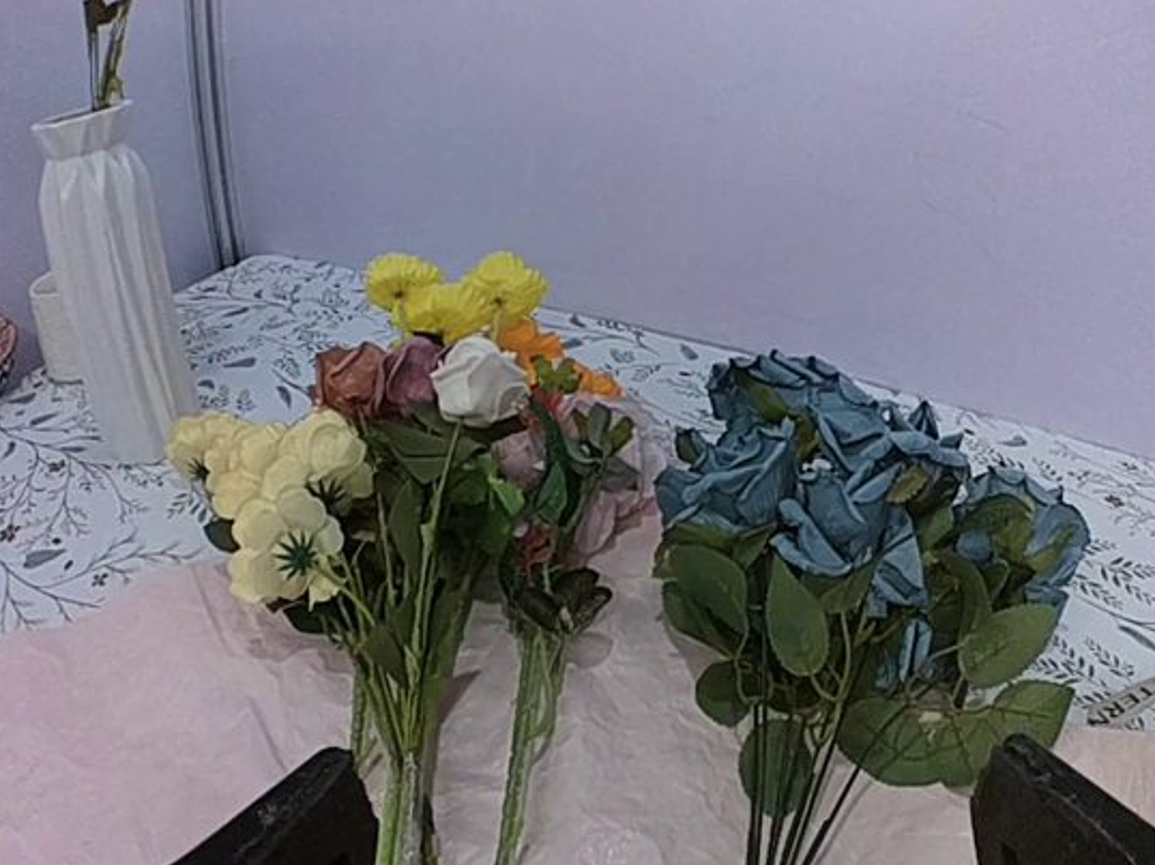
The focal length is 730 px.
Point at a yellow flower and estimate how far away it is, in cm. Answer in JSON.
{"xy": [516, 288], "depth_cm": 51.6}
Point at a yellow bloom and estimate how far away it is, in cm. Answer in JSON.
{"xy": [396, 277], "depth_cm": 44.0}
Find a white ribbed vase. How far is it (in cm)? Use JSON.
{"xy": [99, 220], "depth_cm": 33.4}
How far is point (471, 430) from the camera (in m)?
0.343
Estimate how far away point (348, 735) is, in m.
0.274
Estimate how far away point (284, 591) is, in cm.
29.7
